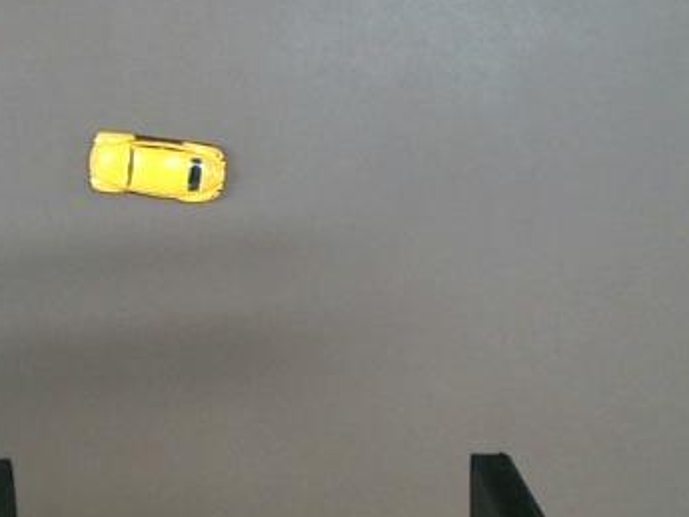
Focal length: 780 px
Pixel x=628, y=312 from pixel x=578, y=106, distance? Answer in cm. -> 17.1 cm
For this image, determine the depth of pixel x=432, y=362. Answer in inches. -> 25.4 in
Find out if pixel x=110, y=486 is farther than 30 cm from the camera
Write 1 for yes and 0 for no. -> 1
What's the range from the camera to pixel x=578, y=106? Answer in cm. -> 60.6 cm
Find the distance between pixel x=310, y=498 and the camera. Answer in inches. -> 26.2 in
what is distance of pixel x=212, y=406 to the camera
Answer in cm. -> 64.7 cm
